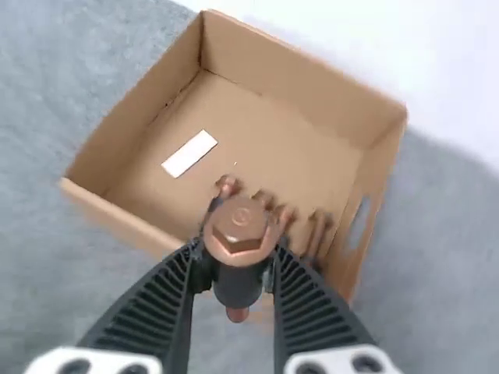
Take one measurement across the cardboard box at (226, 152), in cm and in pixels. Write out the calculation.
True size: about 19.9 cm
Edge pixels: (121, 100), (372, 226)
Size in pixels = sqrt((372 - 121)^2 + (226 - 100)^2) = 281 px
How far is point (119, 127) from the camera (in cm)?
25.4
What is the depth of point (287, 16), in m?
0.34
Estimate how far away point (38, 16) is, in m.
0.34
